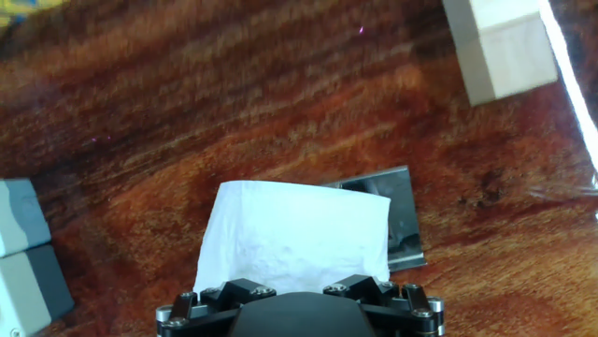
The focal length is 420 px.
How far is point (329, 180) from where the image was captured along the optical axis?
0.444m

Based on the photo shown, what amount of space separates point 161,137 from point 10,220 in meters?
0.157

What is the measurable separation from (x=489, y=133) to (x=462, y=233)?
0.108 metres

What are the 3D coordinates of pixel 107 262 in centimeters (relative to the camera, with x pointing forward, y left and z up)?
(44.9, 20.6, -9.3)

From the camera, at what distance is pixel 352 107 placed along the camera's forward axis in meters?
0.441

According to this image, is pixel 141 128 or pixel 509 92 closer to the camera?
pixel 509 92

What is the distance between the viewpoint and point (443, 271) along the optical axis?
44.6 centimetres

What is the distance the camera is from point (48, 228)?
17.64 inches

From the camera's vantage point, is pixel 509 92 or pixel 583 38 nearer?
pixel 509 92

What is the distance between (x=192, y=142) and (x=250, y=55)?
109mm

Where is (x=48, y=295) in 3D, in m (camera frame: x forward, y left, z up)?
(0.413, 0.249, -0.118)

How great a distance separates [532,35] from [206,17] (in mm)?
313

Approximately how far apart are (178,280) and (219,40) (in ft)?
0.836

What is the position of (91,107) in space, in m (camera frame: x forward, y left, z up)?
(0.442, 0.221, 0.070)

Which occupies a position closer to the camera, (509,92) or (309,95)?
(509,92)

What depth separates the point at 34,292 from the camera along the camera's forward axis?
1.301 ft

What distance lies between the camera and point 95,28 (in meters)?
0.439

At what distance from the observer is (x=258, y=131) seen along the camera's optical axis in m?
0.443

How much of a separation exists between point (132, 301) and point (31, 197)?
0.493 feet

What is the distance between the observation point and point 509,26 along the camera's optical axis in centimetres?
37.7

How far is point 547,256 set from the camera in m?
0.446
